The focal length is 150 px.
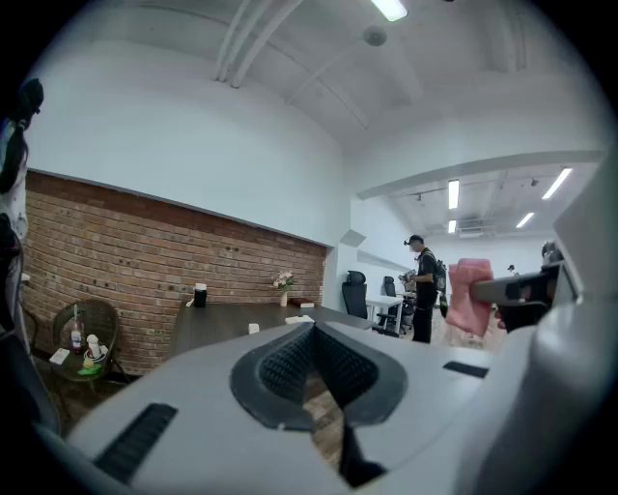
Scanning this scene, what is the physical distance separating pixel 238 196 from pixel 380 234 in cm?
264.9

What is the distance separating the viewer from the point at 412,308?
3.011 meters

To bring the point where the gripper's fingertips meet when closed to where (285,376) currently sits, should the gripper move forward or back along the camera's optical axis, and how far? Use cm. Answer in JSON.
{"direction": "back", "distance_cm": 4.0}

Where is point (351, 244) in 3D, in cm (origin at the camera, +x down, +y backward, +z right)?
(-5.5, -187.6, 52.0)

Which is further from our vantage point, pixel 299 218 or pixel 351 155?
pixel 351 155

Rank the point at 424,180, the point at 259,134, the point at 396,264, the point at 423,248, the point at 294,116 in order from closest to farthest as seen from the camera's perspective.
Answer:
1. the point at 259,134
2. the point at 424,180
3. the point at 294,116
4. the point at 423,248
5. the point at 396,264

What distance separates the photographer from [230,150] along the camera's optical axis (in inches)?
37.94

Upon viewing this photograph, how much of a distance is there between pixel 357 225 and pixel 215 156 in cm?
161.8

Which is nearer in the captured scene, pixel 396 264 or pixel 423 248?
pixel 423 248

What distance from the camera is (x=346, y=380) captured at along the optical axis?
65mm

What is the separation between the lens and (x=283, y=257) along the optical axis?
1.426 m

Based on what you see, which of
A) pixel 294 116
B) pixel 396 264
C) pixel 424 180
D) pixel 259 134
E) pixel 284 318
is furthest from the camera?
pixel 396 264

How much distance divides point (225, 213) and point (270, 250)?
536mm

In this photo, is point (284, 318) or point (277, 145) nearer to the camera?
point (284, 318)

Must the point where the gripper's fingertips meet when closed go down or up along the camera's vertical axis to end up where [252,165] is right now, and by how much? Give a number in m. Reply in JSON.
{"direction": "up", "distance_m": 0.760}

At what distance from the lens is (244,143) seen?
3.421 feet

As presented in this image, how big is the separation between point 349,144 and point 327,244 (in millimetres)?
1696

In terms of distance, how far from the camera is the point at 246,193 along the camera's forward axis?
3.493 ft

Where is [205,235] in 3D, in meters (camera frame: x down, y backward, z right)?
(-0.099, -0.967, -0.815)

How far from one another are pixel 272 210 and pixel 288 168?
0.499 meters

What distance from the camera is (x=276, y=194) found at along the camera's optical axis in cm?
124.8

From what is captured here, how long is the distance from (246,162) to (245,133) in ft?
1.033

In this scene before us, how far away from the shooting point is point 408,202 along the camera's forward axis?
3.384 metres

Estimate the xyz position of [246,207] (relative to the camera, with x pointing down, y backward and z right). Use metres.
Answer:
(-0.322, -1.065, -0.510)

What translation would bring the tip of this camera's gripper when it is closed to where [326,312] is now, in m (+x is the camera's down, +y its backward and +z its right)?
(0.498, -1.067, 0.123)

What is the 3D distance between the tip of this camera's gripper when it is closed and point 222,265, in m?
1.179

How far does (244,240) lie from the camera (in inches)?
46.39
